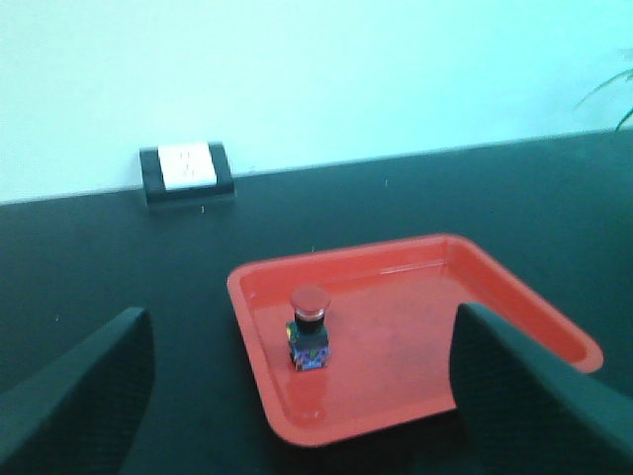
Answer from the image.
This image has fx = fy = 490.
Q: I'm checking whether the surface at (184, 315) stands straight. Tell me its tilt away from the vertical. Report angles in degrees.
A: 90°.
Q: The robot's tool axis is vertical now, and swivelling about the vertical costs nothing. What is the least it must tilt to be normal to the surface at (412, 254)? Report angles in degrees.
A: 70°.
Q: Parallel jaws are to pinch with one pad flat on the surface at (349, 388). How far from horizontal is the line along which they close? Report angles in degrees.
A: 89°.
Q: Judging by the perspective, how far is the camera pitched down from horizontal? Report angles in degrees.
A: 30°.
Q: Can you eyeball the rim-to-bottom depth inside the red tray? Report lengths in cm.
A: 3.1 centimetres.
